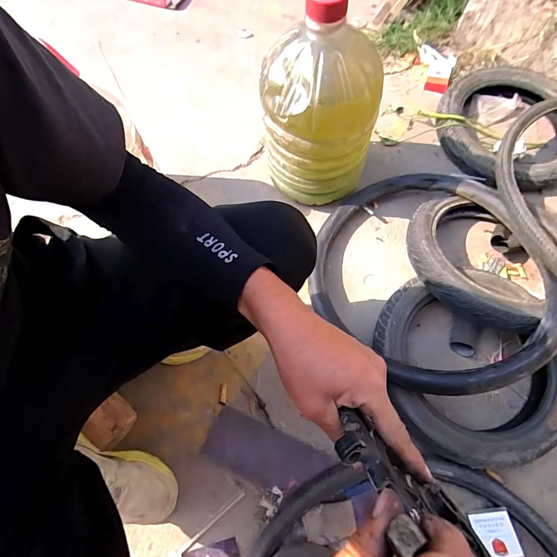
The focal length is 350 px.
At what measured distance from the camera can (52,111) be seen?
244 mm

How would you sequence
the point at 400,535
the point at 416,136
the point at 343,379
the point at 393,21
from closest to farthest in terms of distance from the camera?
the point at 400,535
the point at 343,379
the point at 416,136
the point at 393,21

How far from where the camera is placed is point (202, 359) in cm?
69.5

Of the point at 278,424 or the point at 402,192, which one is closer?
the point at 278,424

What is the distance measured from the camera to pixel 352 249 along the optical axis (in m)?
0.782

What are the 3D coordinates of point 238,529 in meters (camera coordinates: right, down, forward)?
(-0.065, 0.420, 0.600)

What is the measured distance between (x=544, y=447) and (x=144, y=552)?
0.675 meters

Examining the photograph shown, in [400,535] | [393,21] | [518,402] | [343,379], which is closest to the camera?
[400,535]

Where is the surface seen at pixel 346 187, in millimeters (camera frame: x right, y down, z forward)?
(152, -203, 766)

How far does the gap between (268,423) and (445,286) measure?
40.6cm

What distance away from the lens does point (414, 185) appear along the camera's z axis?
2.565 ft

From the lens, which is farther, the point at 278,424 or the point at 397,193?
the point at 397,193

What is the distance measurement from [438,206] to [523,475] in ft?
1.703

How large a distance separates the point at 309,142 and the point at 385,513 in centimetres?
56.6

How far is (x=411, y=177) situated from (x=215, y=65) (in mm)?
678

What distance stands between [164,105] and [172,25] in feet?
0.765

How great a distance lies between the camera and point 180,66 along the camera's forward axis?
1.041 m

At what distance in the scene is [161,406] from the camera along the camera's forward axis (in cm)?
68.2

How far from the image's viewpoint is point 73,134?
0.263 meters

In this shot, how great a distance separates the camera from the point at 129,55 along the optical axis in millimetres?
1049

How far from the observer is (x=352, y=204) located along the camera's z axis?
2.560ft

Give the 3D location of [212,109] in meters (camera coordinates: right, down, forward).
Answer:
(-0.195, -0.508, 1.039)

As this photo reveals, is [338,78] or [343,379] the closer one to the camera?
[343,379]
